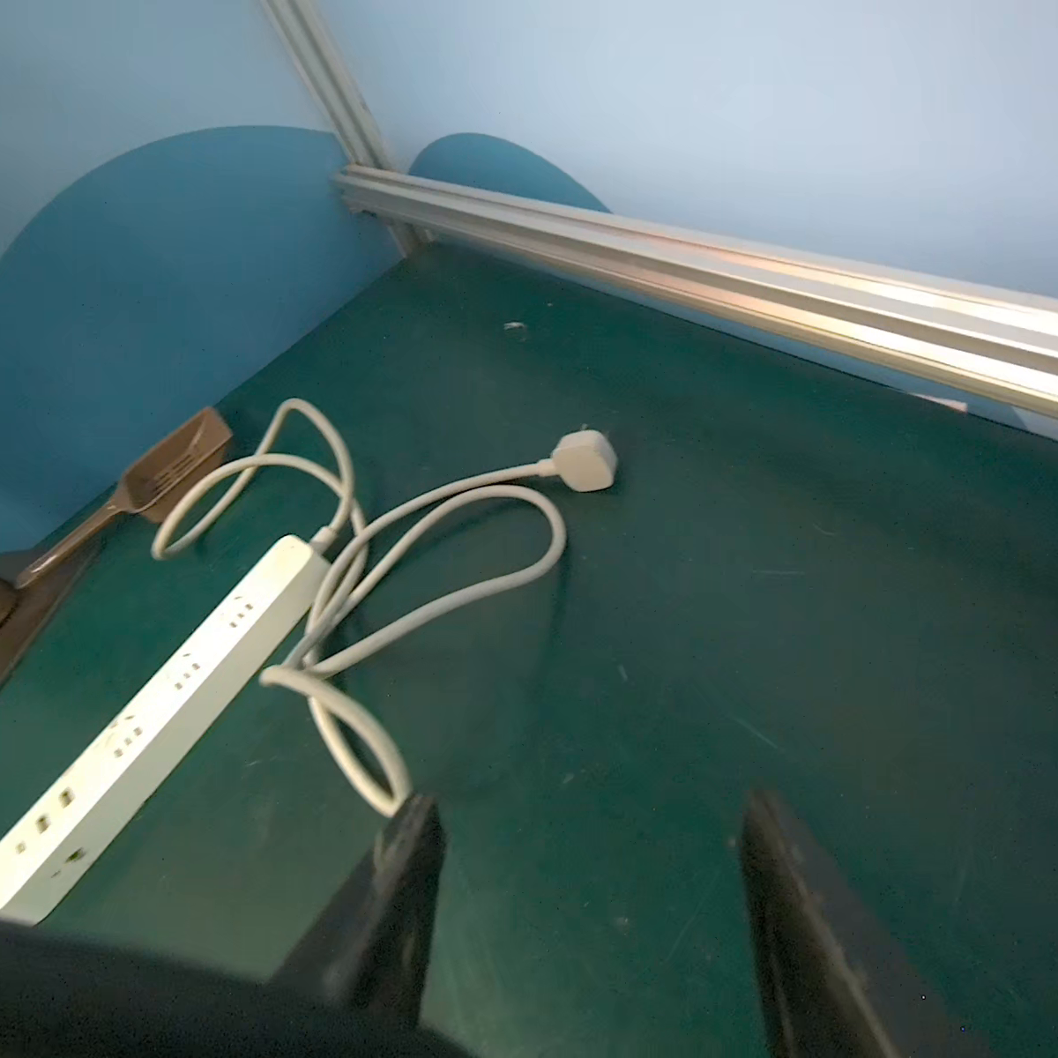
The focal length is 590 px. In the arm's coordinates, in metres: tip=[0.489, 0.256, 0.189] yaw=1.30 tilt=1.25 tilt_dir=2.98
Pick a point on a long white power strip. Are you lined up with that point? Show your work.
Long white power strip: at (48, 850)
Spot straight below the gripper: (720, 991)
Gap right in the image ≈ -0.347 m
Gap up in the image ≈ 0.060 m
Image right, in the arm's axes = (cos(yaw), sin(yaw)) = (cos(1.30), sin(1.30)) = (0.267, 0.964)
Image up, in the arm's axes = (-sin(yaw), cos(yaw)) = (-0.964, 0.267)
Move = gap right × image right + gap up × image up = -0.347 × (0.267, 0.964) + 0.060 × (-0.964, 0.267) = (-0.150, -0.318) m
Goal = tip + move = (0.489, 0.256) + (-0.150, -0.318) = (0.339, -0.062) m
Length of the move = √((-0.150)² + (-0.318)²) = 0.352 m
Lined up (within 0.02 m)? 0.352 ≥ 0.02, so no
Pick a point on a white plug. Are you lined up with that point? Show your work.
White plug: at (583, 457)
Spot straight below the gripper: (720, 991)
Gap right in the image ≈ -0.043 m
Gap up in the image ≈ 0.239 m
Image right, in the arm's axes = (cos(yaw), sin(yaw)) = (cos(1.30), sin(1.30)) = (0.267, 0.964)
Image up, in the arm's axes = (-sin(yaw), cos(yaw)) = (-0.964, 0.267)
Move = gap right × image right + gap up × image up = -0.043 × (0.267, 0.964) + 0.239 × (-0.964, 0.267) = (-0.242, 0.022) m
Goal = tip + move = (0.489, 0.256) + (-0.242, 0.022) = (0.247, 0.278) m
Length of the move = √((-0.242)² + 0.022²) = 0.243 m
Lined up (within 0.02 m)? 0.243 ≥ 0.02, so no
